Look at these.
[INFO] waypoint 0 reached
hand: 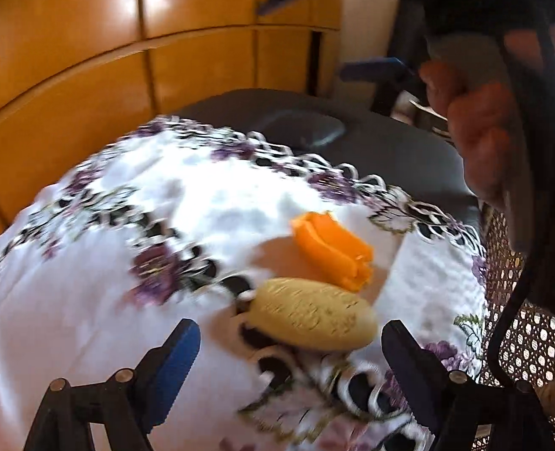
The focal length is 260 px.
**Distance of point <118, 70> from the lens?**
0.355 meters

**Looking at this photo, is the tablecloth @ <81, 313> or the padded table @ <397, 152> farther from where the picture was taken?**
the padded table

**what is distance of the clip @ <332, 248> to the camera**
0.168 meters

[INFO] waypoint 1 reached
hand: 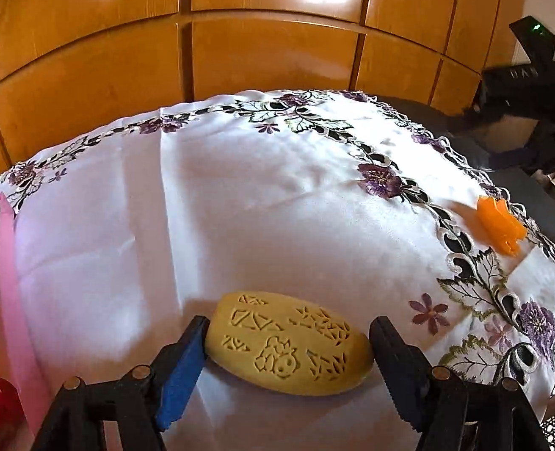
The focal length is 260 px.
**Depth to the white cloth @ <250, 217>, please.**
0.182 meters

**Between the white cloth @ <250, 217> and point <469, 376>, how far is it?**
0.175 meters

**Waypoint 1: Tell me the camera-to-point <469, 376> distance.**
0.096 meters

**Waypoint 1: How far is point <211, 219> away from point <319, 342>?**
0.116 meters

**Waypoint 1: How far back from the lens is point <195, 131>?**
0.283 meters

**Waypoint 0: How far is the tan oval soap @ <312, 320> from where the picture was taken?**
0.130 meters

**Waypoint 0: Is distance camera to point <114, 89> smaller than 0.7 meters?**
yes

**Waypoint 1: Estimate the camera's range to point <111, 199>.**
0.188 meters

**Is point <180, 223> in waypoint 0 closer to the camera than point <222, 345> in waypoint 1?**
no

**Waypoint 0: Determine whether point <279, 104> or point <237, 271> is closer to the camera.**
point <237, 271>

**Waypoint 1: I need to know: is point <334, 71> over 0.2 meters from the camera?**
yes

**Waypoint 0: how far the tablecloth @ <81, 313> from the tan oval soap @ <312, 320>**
0.177 meters

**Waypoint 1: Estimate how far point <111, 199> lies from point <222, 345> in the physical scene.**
0.168 meters

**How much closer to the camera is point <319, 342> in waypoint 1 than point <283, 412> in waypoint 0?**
0.020 meters

